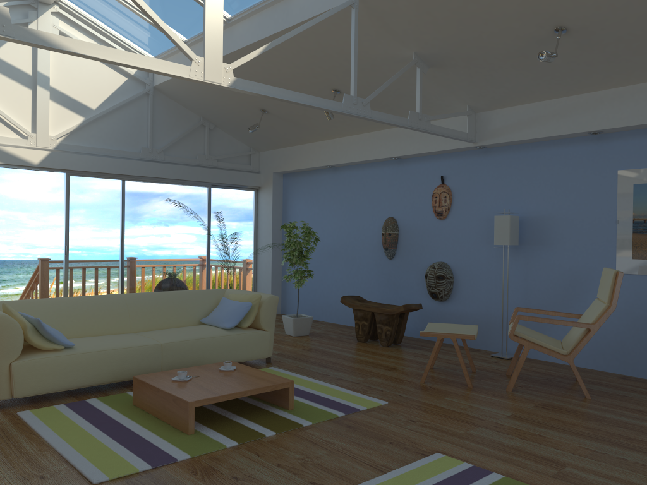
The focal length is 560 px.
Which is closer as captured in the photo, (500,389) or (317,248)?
(500,389)

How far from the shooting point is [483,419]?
3741mm

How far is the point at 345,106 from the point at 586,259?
272cm

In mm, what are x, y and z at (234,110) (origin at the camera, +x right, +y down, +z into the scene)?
(-1218, -1808, 7689)

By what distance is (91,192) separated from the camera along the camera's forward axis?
7.19 metres

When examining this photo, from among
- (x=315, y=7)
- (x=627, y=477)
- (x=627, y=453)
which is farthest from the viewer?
(x=315, y=7)

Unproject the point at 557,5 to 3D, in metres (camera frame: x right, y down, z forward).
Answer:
(1.76, -1.78, 4.22)

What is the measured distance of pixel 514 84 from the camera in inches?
208

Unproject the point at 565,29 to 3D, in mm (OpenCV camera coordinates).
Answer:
(1909, -1675, 4415)

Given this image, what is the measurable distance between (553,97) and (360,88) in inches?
78.7

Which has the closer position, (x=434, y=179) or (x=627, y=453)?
(x=627, y=453)

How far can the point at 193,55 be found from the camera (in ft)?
12.2

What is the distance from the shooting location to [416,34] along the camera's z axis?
5014 mm

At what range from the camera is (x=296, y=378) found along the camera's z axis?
469cm

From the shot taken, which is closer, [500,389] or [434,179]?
[500,389]

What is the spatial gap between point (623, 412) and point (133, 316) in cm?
399

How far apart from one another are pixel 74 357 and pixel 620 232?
15.4 feet

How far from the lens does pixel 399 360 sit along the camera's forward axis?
5.50 m

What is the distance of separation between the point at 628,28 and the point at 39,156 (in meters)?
6.25

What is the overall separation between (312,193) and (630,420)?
212 inches

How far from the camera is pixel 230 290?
5.76m

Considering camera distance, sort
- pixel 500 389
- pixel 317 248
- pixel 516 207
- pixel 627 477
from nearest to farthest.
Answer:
pixel 627 477 → pixel 500 389 → pixel 516 207 → pixel 317 248

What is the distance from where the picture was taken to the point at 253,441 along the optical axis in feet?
10.7
